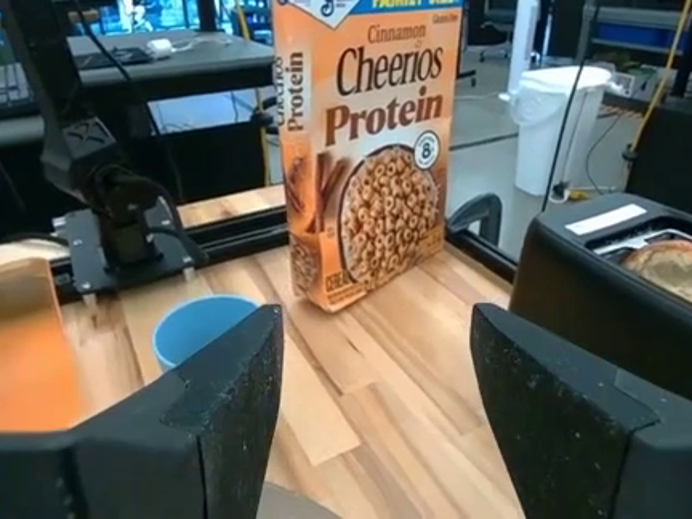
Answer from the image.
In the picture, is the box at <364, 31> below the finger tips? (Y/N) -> N
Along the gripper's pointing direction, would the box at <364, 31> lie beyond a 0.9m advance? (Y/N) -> N
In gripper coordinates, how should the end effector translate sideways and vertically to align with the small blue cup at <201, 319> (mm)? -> left by 108mm, then down by 135mm
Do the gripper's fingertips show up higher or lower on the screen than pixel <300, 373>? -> higher
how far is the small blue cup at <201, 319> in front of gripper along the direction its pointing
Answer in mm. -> 237mm
